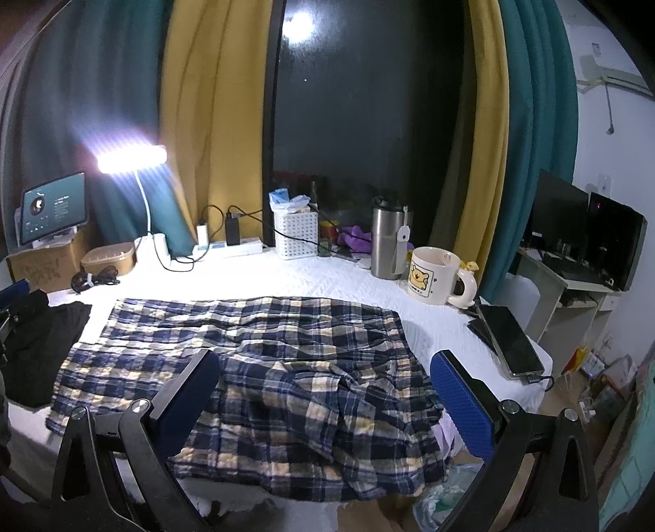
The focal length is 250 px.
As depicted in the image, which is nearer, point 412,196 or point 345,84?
point 345,84

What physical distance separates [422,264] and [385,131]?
1.575 feet

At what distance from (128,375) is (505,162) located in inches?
38.01

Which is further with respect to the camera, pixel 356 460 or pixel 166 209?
pixel 166 209

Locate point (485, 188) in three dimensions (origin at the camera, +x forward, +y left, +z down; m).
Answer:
(0.579, -0.458, -0.266)

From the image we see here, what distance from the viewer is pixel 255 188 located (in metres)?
0.59

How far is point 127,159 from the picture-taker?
0.34m

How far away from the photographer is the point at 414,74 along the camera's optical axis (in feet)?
1.85

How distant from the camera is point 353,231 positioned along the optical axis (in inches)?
23.42

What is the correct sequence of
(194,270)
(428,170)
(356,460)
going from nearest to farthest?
(356,460) < (194,270) < (428,170)

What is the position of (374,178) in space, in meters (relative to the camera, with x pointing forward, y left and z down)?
(0.711, -0.150, -0.311)

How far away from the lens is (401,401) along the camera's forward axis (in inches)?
8.26

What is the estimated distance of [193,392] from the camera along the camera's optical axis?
0.08 m

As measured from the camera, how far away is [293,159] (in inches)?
24.39

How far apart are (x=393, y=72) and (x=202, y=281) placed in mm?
803

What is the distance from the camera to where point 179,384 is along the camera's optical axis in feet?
0.24

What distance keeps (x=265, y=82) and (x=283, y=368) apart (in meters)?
0.58
